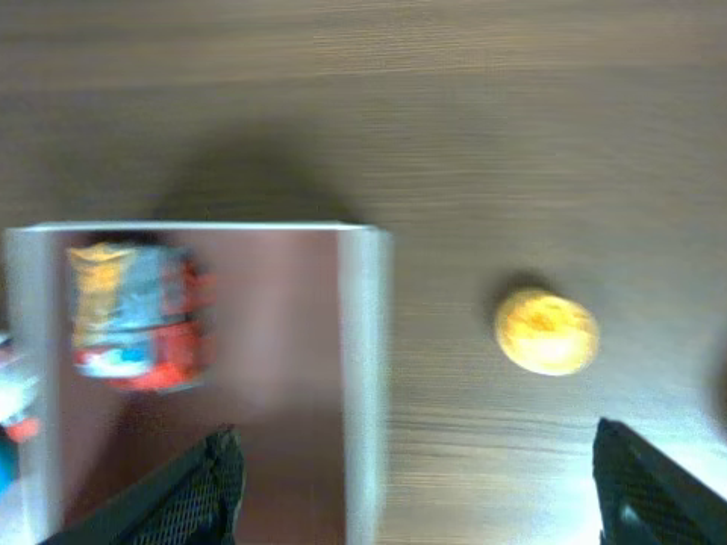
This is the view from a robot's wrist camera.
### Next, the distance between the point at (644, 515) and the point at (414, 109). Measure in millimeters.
313 mm.

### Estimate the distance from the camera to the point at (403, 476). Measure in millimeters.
359 mm.

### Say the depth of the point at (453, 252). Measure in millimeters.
344 mm.

